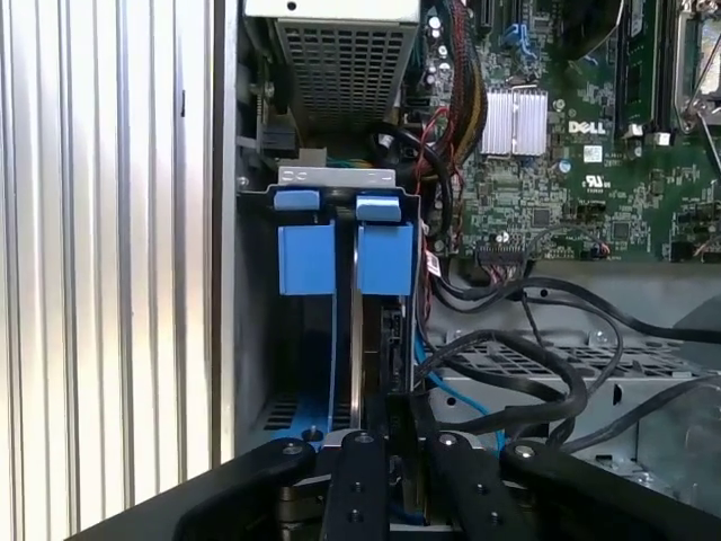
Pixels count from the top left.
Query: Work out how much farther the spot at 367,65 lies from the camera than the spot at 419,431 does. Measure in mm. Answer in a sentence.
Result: Depth difference is 71 mm.
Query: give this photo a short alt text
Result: a black gripper reaches into an open computer case full of cables and parts.
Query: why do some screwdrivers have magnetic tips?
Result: so they can hold onto steel screws and keep them from dropping while you work.
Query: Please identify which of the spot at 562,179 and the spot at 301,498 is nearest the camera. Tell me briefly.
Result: The spot at 301,498, by the look of it.
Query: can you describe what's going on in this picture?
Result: we're looking down into an open computer, with a black gripper at the bottom of the view. there's a drive bay with bright blue plastic tabs in the middle, and a green circuit board with bundles of cables on the right. a ridged, shiny metallic surface runs down the left side.
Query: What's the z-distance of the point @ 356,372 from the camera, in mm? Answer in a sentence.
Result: It's roughly 178 mm from the lens.
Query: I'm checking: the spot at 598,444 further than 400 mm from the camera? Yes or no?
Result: No
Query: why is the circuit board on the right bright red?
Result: it isn't, it's green
